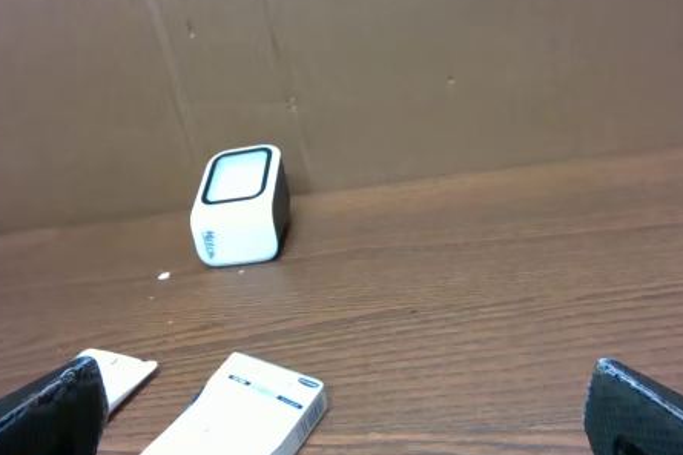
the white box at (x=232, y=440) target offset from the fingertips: 6.5 cm to the left / 17.5 cm down / 13.3 cm forward
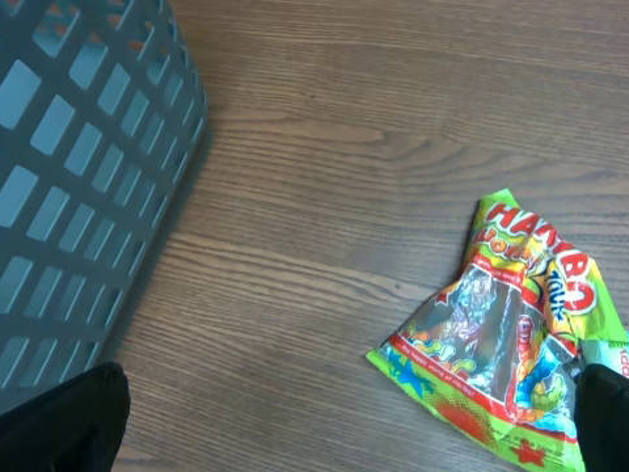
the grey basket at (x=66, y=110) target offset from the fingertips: 13.2 cm to the left / 3.8 cm up / 13.3 cm forward
